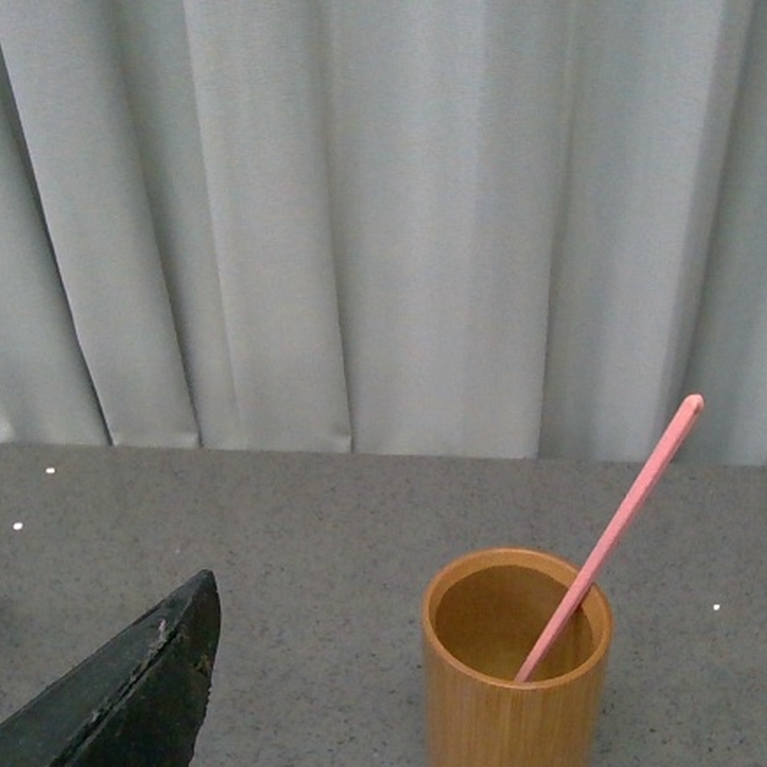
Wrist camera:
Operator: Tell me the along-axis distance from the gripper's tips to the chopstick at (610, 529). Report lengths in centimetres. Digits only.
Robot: 16.7
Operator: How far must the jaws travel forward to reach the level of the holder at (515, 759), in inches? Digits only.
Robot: 4.4
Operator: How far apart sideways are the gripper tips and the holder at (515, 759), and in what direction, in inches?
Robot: right 1.0
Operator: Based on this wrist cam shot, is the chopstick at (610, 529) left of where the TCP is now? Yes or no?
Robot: No
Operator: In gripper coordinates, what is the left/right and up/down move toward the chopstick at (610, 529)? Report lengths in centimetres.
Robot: right 6.7, then down 11.9
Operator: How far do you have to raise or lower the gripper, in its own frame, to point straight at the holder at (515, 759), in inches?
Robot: down 7.8
